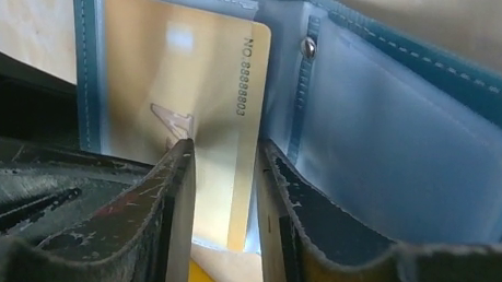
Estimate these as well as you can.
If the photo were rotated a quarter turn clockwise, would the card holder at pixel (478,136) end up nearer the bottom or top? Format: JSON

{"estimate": "bottom"}

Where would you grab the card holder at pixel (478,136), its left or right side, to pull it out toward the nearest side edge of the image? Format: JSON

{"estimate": "right"}

